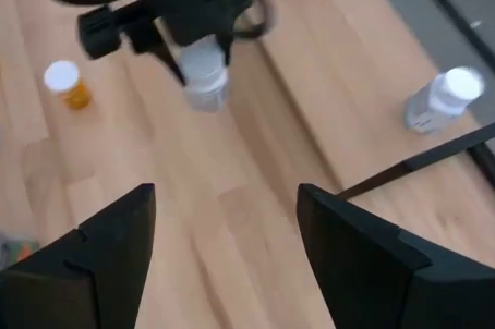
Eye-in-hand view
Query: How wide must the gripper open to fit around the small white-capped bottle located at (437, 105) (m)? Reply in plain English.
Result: Close to 0.047m.
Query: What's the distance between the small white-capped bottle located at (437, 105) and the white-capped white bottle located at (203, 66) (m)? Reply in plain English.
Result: The distance is about 0.265m.
